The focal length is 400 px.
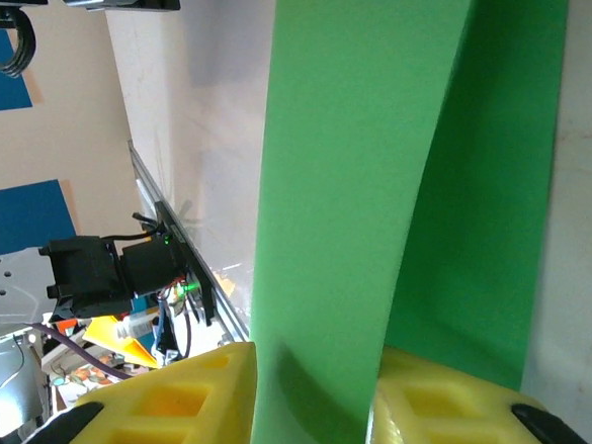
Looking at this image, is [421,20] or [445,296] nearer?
[421,20]

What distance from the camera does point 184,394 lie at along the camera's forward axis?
2.86 inches

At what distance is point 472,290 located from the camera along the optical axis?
4.03 inches

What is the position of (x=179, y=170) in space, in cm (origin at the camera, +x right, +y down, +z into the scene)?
(-11.6, -5.2, 39.8)

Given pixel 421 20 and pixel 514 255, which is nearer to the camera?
pixel 421 20

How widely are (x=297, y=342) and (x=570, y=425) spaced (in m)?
0.07

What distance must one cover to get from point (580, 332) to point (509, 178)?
36mm

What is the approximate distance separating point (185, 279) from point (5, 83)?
402 mm

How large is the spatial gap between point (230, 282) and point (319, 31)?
0.906 feet

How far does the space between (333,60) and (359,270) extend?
0.135 ft

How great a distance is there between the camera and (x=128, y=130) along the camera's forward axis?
69.4 centimetres

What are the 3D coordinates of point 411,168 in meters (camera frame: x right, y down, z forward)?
(0.020, -0.009, 0.068)

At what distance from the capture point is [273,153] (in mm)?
92

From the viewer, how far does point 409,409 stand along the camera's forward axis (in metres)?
0.06

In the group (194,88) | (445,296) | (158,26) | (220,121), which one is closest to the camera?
(445,296)

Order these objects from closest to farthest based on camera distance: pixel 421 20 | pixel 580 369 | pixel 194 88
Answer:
pixel 421 20 < pixel 580 369 < pixel 194 88

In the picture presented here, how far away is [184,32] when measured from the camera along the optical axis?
0.27m

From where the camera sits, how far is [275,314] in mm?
94

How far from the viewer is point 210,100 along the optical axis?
256mm

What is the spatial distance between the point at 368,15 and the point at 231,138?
0.589 feet

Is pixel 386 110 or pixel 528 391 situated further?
pixel 528 391

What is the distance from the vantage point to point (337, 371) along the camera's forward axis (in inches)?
3.21

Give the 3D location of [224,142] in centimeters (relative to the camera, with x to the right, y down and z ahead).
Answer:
(-4.6, -5.1, 25.5)
